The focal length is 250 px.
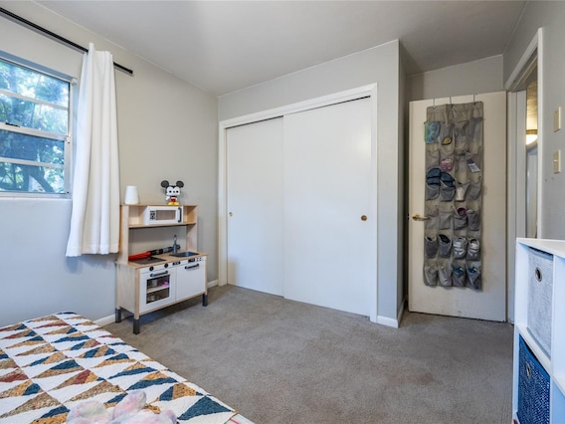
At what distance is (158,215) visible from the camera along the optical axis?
8.06ft

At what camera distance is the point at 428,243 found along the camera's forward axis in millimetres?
2486

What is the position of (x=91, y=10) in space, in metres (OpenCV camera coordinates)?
(-1.45, -1.53, 1.92)

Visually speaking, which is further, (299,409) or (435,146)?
(435,146)

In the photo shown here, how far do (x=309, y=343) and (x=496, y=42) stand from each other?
122 inches

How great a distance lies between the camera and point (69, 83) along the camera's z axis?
209cm

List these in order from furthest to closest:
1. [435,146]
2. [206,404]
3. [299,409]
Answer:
1. [435,146]
2. [299,409]
3. [206,404]

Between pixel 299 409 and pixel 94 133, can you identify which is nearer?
pixel 299 409

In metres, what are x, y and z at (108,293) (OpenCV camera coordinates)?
(-1.58, 0.74, 2.30)

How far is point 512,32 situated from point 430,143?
1036 millimetres

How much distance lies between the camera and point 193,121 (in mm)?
3095

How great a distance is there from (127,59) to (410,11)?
2500mm

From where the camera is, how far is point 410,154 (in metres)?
2.60

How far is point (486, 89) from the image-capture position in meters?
2.60

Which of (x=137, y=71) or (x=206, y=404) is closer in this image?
(x=206, y=404)

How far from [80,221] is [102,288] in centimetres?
68

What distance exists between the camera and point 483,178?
242 centimetres

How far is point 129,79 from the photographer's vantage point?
2.45m

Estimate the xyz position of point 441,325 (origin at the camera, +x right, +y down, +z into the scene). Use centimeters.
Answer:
(142, 102, 229)

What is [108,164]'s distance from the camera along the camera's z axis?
213 cm

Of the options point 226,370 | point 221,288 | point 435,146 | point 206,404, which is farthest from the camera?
point 221,288

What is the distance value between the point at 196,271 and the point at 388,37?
9.25 ft

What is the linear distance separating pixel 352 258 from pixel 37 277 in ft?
8.59
